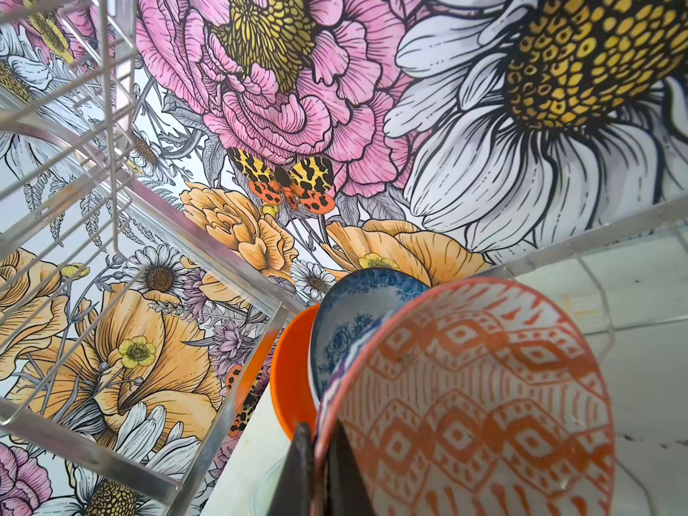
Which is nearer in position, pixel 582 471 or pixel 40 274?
pixel 582 471

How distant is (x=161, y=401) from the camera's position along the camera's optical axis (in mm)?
527

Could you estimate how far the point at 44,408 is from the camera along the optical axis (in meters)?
0.434

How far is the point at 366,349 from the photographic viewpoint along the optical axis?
0.265 ft

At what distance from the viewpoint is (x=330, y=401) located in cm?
7.7

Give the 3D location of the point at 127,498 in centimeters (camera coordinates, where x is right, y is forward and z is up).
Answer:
(-38.8, 46.3, -40.3)

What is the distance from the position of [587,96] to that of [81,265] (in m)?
0.731

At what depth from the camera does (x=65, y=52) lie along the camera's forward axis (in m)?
0.362

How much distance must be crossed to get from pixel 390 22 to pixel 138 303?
0.610 m

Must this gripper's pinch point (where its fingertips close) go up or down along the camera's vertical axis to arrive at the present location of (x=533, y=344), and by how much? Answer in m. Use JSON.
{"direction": "up", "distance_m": 0.022}

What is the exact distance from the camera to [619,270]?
0.219 m

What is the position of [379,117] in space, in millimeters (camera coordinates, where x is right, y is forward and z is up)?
(29, 255, 111)

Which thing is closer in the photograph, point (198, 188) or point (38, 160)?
point (198, 188)

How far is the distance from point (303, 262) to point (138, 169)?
0.350 metres

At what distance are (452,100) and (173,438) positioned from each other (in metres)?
0.672

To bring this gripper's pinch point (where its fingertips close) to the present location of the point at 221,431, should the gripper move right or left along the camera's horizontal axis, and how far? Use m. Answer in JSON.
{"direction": "left", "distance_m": 0.083}

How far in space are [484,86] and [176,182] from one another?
484 millimetres

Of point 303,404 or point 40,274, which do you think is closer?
point 303,404

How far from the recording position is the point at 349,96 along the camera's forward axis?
253 mm

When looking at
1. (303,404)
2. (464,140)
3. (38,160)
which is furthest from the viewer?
(38,160)

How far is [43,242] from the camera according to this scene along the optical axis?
489 mm

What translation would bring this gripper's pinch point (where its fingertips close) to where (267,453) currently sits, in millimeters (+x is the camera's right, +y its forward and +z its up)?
(-110, 334, -228)

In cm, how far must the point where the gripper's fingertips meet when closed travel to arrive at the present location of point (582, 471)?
10.3

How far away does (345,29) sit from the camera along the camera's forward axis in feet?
0.714

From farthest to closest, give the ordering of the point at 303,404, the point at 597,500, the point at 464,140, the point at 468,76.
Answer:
the point at 464,140 → the point at 468,76 → the point at 303,404 → the point at 597,500

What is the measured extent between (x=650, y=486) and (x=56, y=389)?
0.722 meters

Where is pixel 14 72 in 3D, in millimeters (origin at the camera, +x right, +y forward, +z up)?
(-535, 440, 284)
